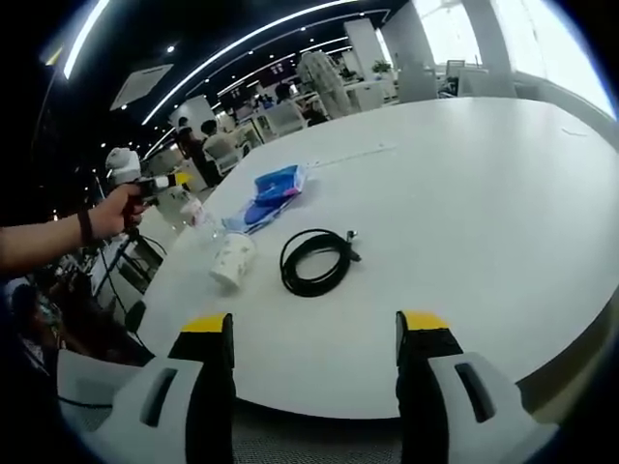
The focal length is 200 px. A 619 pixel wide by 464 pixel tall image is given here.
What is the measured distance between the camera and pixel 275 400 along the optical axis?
166 mm

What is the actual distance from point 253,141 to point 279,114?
1.368 m

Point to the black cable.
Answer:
(314, 259)

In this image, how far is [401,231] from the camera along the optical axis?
0.286 m

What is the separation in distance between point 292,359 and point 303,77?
291.4cm

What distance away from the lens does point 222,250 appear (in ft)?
1.057

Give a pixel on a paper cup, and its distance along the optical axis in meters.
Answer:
(232,261), 0.315 meters

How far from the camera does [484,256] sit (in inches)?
7.66

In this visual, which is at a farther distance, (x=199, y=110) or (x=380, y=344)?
(x=199, y=110)

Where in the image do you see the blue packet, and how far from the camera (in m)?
(271, 193), 0.470 m

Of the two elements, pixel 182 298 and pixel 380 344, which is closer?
pixel 380 344

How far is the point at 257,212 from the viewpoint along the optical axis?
1.554 ft

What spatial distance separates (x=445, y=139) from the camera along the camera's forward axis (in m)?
0.447

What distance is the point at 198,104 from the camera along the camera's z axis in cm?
422.3

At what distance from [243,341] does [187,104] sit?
6.196 metres

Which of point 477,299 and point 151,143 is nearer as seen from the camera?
point 477,299

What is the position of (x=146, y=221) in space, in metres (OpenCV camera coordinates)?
(-1.640, -0.071, 1.517)

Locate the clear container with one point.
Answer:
(191, 211)

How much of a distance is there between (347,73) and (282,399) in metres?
5.685

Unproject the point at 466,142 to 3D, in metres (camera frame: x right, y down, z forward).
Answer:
(0.414, -0.234, 0.400)

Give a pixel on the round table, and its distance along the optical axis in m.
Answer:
[484,193], 0.264 m

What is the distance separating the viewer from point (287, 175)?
0.461 m
